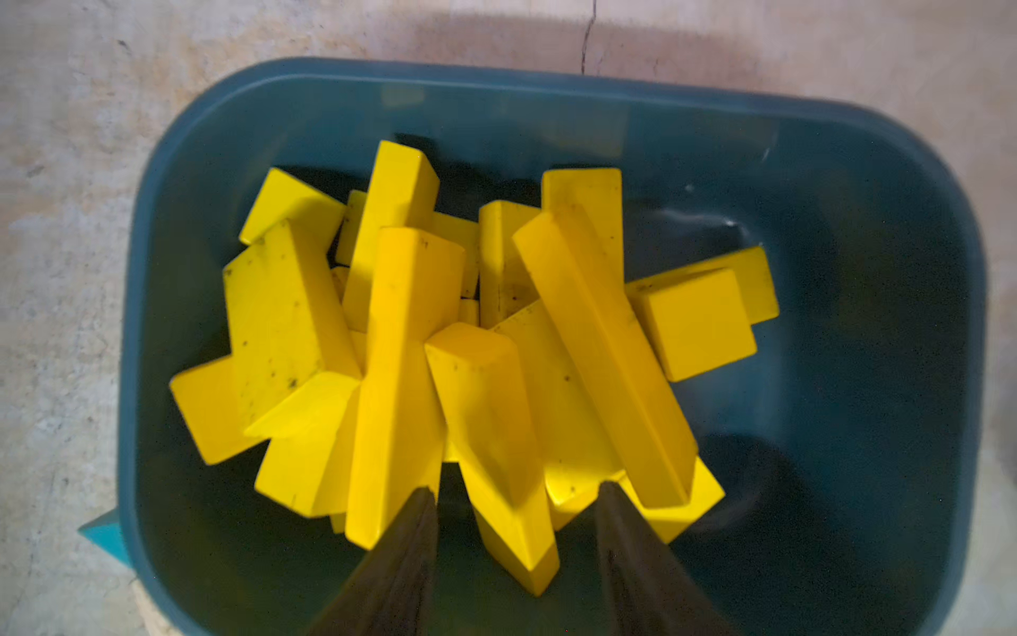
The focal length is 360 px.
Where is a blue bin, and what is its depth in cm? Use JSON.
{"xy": [835, 425], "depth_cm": 13.7}
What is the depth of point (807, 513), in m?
0.140
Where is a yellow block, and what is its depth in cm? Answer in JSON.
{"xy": [418, 274], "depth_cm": 10.7}
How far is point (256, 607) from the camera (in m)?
0.112
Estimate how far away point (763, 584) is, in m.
0.134
